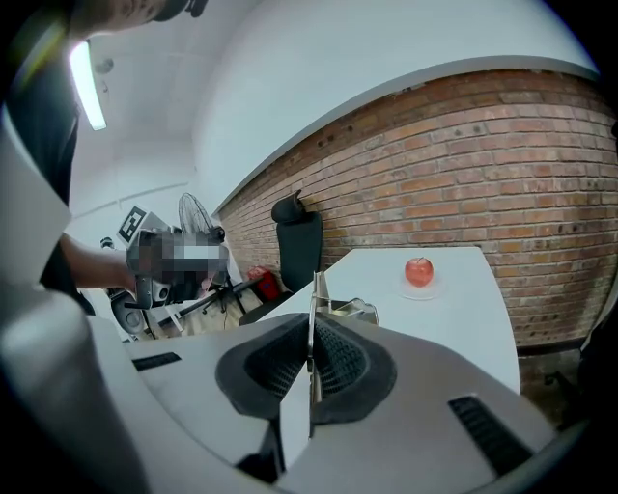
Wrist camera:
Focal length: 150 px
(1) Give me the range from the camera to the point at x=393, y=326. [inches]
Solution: 10.9 in.
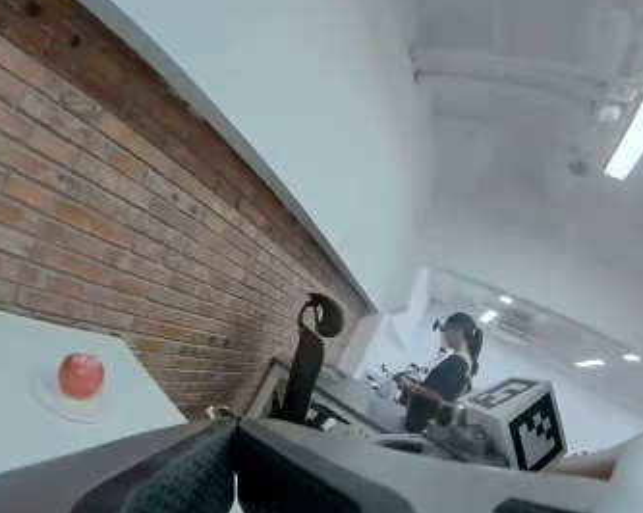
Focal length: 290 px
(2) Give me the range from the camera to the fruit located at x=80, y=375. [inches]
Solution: 13.5 in.
